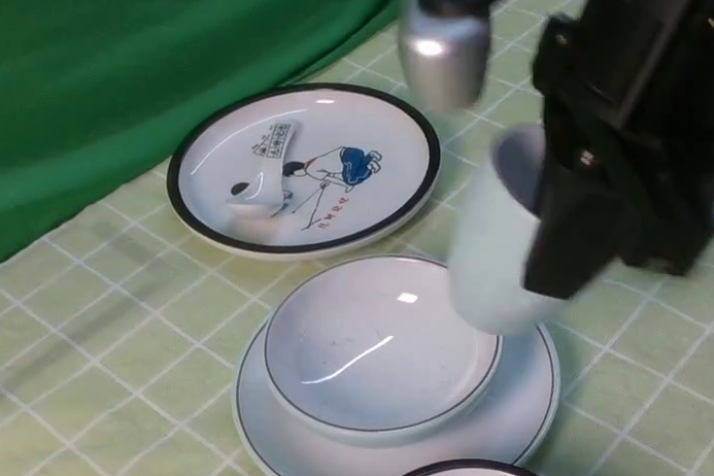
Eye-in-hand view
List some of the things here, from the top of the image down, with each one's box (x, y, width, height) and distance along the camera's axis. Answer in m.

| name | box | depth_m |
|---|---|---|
| white plate | [167, 83, 273, 178] | 0.674 |
| white ceramic spoon | [227, 121, 70, 98] | 0.647 |
| white bowl | [265, 256, 237, 190] | 0.538 |

